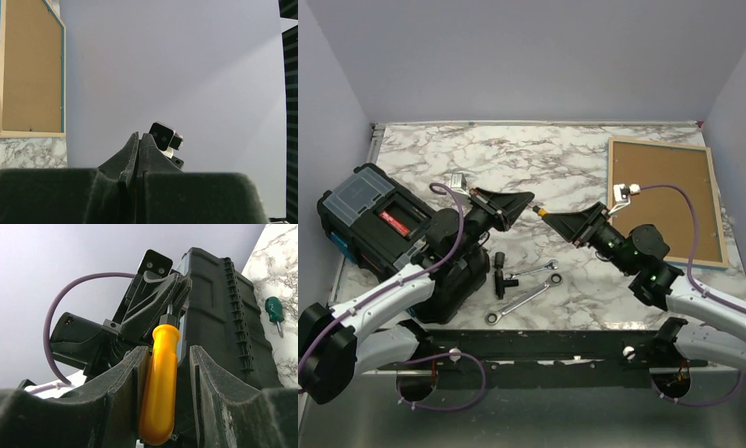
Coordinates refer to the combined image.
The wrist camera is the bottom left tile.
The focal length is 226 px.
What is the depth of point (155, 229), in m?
0.71
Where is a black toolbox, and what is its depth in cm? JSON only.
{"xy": [223, 315], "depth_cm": 42.4}
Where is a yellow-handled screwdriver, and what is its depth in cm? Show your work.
Position in the image: (160, 383)
Edges: (148, 373), (176, 376)
Span in pixels = sqrt((176 - 148)^2 + (376 - 373)^2) = 28 px
True span: about 1.5 cm
Distance from the camera = focal length * true span / span in pixels = 226 * 1.5 / 28 = 12.1 cm
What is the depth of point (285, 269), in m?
0.54
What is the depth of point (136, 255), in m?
0.70
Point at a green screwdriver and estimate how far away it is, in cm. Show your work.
Position in the image: (275, 310)
Edges: (269, 296), (282, 330)
Span in pixels = sqrt((282 - 269)^2 + (330 - 296)^2) = 36 px
True span: about 7.8 cm
Distance from the camera = focal length * true span / span in pixels = 226 * 7.8 / 36 = 49.0 cm
